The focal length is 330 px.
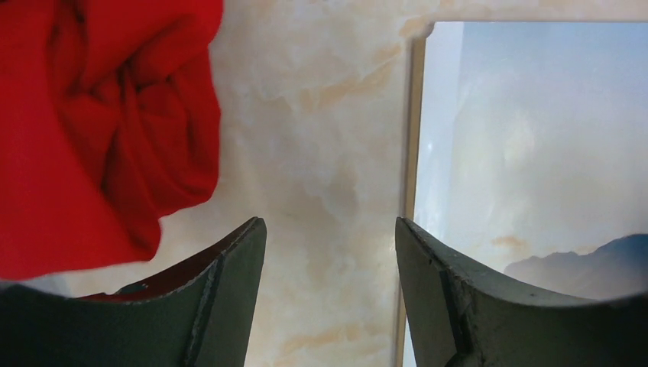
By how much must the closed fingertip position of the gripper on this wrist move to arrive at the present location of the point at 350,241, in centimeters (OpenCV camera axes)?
(1.2, 1.4, 4.0)

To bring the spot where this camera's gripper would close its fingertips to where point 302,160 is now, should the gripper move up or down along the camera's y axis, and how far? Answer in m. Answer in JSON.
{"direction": "up", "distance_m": 0.032}

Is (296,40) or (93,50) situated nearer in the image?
(93,50)

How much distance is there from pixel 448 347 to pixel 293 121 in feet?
0.42

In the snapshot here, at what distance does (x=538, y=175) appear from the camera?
6.96 inches

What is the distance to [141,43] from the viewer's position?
0.438ft

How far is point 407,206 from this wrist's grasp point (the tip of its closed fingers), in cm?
5.6

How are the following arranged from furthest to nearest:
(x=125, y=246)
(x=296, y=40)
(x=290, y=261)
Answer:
(x=290, y=261) > (x=296, y=40) > (x=125, y=246)

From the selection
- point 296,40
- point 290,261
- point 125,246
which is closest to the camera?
point 125,246

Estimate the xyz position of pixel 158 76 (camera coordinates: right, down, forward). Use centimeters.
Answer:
(-7.3, -4.6, 14.0)

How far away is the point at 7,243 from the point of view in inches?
5.14

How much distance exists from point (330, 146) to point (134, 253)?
103mm

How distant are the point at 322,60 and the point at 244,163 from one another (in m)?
0.07

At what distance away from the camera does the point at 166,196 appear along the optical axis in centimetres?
14.3

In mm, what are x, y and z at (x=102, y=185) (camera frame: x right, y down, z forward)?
(-95, 1, 137)

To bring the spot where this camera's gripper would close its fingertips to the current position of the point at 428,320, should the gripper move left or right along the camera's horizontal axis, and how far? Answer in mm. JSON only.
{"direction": "right", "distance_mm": 31}

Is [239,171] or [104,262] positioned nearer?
[104,262]

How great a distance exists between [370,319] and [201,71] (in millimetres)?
165

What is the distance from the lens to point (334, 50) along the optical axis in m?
0.17

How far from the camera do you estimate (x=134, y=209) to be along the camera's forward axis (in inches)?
5.41

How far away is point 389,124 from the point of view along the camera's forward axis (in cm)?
17.5

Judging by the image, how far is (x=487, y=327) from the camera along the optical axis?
0.06m

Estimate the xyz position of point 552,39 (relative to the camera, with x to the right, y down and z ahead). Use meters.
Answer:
(0.111, -0.072, 0.163)

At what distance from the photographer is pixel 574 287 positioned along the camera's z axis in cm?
18.9

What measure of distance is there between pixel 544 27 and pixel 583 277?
13.9 cm

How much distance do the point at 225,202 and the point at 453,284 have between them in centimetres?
14.0

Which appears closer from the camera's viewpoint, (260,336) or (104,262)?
(104,262)
